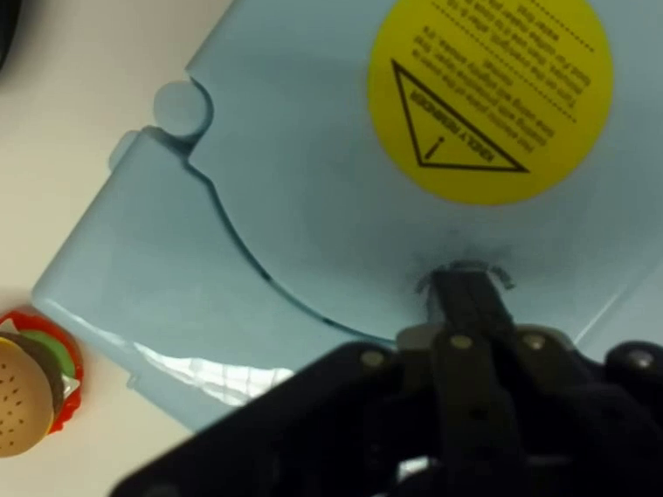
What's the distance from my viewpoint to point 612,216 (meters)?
It's 0.178 m away.
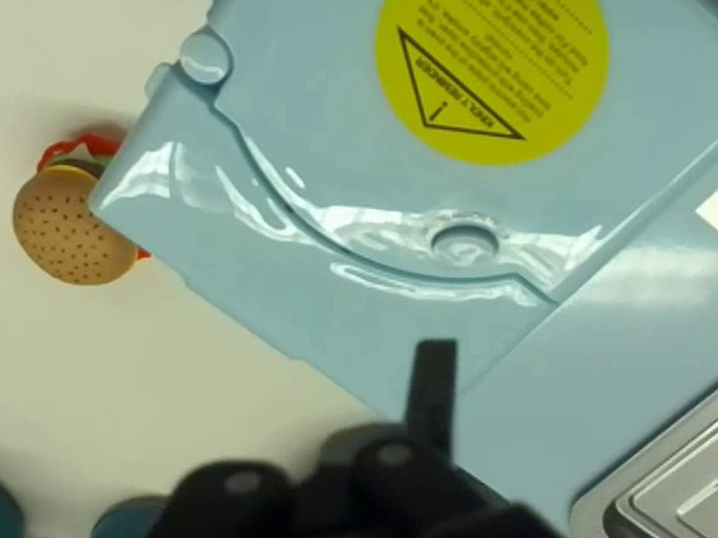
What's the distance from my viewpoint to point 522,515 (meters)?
It's 0.099 m away.
